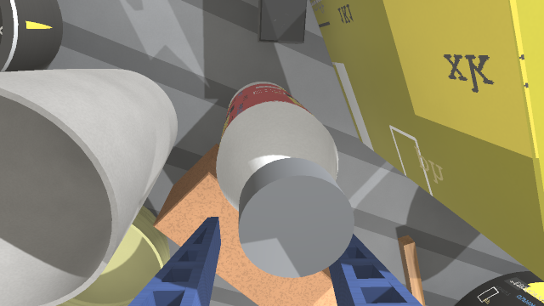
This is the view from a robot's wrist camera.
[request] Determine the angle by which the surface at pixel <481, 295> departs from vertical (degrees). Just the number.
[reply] 8
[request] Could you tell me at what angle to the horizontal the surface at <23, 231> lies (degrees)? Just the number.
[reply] 88
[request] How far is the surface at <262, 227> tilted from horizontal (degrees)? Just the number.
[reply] 0
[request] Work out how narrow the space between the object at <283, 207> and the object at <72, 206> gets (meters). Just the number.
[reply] 0.029
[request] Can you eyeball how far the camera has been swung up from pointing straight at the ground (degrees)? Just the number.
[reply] 19
